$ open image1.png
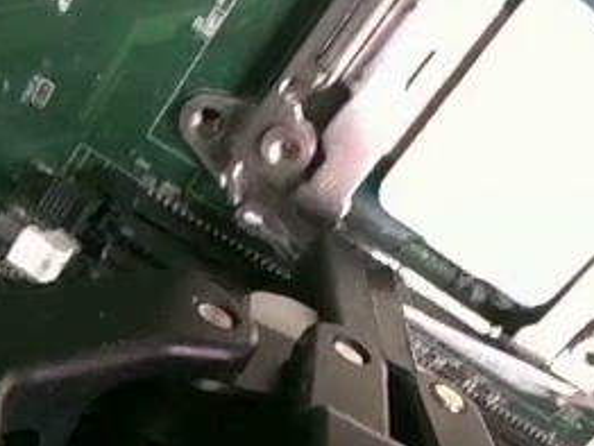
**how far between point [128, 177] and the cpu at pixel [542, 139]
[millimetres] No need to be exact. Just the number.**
70

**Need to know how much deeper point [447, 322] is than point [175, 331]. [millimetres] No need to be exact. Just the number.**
66

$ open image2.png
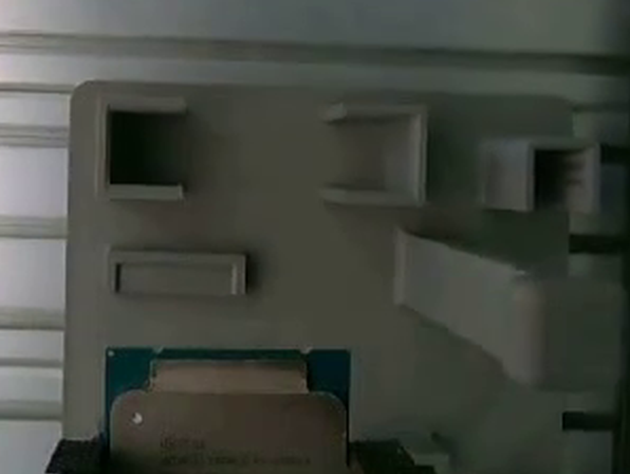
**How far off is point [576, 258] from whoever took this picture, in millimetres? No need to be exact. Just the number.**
396

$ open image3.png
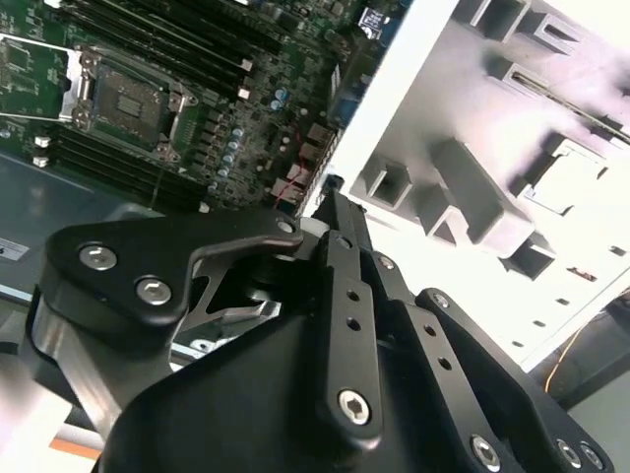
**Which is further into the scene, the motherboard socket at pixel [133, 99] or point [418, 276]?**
point [418, 276]

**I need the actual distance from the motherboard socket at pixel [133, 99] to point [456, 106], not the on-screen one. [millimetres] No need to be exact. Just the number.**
274

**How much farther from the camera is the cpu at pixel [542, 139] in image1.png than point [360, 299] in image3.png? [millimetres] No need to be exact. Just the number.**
58

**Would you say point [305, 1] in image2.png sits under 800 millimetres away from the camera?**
Yes.

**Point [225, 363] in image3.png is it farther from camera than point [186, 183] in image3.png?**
No.

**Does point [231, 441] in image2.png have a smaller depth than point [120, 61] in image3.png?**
Yes.

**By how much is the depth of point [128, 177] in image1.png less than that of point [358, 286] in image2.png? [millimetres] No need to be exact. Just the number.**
215

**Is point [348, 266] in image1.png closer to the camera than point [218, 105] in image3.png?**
Yes.

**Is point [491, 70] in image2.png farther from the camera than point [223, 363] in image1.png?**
Yes.

